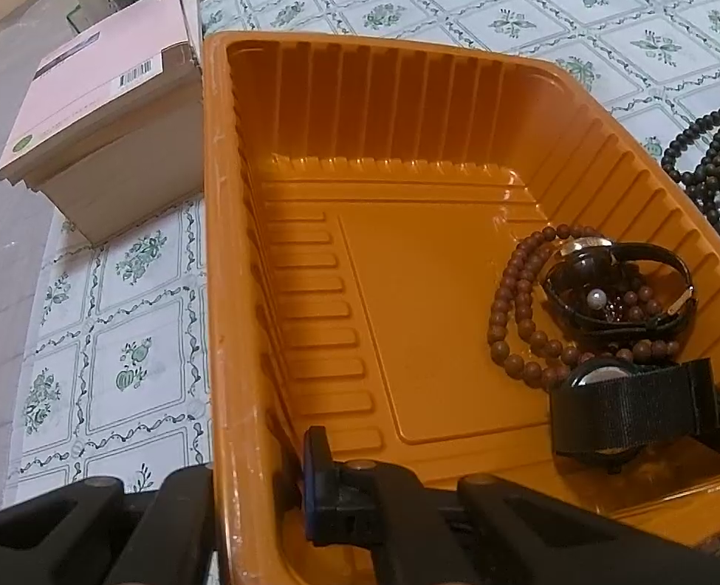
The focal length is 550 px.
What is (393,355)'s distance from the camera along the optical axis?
213mm

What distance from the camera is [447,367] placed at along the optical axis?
214mm

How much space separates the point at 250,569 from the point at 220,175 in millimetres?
120

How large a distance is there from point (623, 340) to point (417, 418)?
89 mm

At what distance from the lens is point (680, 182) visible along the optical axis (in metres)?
0.28

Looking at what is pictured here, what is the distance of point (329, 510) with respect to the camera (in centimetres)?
10.1

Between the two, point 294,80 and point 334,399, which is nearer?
point 334,399

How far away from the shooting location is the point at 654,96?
32.5cm

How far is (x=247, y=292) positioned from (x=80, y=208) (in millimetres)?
321

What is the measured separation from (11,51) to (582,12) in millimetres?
1195

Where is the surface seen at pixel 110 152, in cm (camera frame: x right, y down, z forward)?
(-18.0, -10.5, 36.3)

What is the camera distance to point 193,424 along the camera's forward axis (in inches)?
11.24

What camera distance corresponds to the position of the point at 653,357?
0.20 metres

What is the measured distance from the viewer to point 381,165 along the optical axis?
0.30 meters

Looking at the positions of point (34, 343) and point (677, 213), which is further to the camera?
point (34, 343)

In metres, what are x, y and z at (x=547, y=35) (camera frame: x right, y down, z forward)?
(0.159, -0.210, 0.398)

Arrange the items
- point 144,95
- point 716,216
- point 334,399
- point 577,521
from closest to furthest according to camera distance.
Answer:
point 577,521, point 334,399, point 716,216, point 144,95

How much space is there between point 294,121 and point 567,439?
0.662 feet

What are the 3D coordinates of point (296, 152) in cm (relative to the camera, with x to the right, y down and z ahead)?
(-3.3, -7.5, 28.4)

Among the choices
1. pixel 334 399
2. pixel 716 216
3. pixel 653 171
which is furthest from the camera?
pixel 716 216

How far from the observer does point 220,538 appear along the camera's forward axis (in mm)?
94

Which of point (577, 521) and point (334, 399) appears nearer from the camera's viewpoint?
point (577, 521)

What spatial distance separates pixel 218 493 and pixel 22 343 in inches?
14.41
